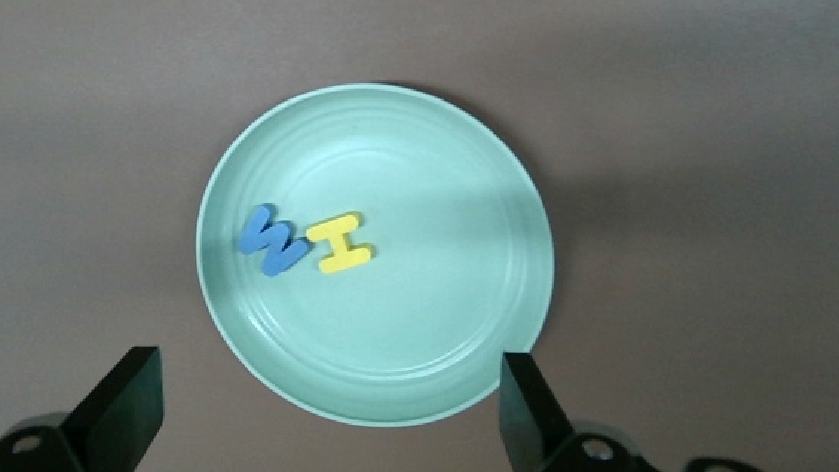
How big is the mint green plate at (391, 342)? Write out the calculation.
Actual size ≈ 19.8 cm
Edge pixels: (198, 254), (551, 254)
Size in the image = 551 - 198 = 353 px
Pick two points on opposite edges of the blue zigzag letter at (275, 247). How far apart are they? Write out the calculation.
Actual size ≈ 3.7 cm
Edge pixels: (248, 221), (293, 264)
Size in the image = sqrt((293 - 248)^2 + (264 - 221)^2) = 62 px
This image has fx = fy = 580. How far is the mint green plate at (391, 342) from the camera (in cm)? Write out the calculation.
Depth = focal length * actual size / size in the image = 580 * 19.8 / 353 = 32.5 cm
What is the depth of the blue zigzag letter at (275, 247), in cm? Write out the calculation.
Depth = focal length * actual size / size in the image = 580 * 3.7 / 62 = 34.6 cm
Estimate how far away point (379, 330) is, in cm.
34.5
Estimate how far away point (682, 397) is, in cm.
32.9
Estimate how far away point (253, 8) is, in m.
0.327
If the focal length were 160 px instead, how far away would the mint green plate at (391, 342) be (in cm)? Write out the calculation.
Depth = focal length * actual size / size in the image = 160 * 19.8 / 353 = 9.0 cm
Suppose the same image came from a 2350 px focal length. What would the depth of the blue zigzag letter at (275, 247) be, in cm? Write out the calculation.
Depth = focal length * actual size / size in the image = 2350 * 3.7 / 62 = 140.2 cm
